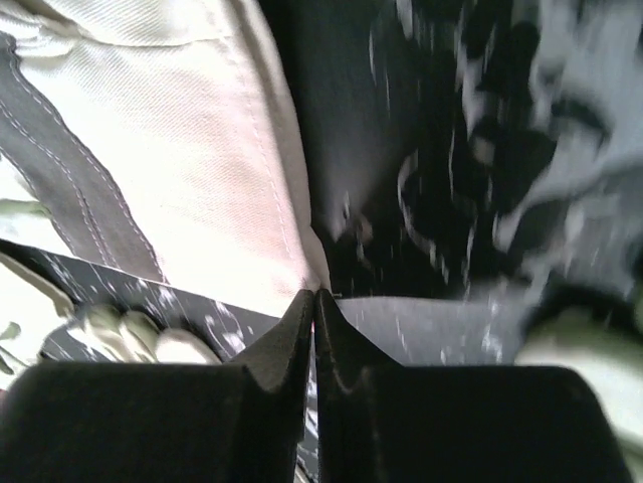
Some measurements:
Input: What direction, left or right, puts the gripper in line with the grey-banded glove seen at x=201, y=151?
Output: left
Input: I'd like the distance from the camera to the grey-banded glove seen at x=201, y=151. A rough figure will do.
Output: approximately 13 cm
